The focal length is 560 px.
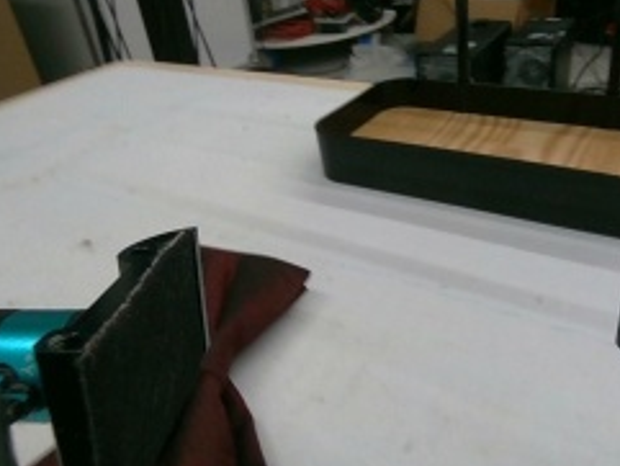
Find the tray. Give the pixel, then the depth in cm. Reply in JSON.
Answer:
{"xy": [505, 196], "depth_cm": 26.0}

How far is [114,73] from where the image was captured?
0.610m

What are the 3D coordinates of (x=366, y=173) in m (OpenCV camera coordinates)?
(0.031, -0.032, 0.304)

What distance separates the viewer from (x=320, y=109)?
1.403 ft

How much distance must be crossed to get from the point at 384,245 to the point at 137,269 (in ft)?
0.614

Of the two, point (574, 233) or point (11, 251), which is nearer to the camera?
point (574, 233)

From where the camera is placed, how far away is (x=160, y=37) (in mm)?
1358

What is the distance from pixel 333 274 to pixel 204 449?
105 millimetres

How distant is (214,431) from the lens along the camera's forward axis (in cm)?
16.7

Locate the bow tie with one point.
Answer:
(250, 292)

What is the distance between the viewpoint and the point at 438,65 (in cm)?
153.1

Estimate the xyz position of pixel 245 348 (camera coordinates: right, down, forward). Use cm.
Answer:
(-2.4, 4.4, 21.7)

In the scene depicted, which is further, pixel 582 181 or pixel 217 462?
pixel 582 181

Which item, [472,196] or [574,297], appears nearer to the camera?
[574,297]

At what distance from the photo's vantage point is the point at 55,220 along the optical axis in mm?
334

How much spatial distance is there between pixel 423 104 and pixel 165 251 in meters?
0.305

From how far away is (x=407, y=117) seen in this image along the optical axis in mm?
360

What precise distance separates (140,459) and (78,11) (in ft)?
6.978

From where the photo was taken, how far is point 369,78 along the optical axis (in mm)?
2406
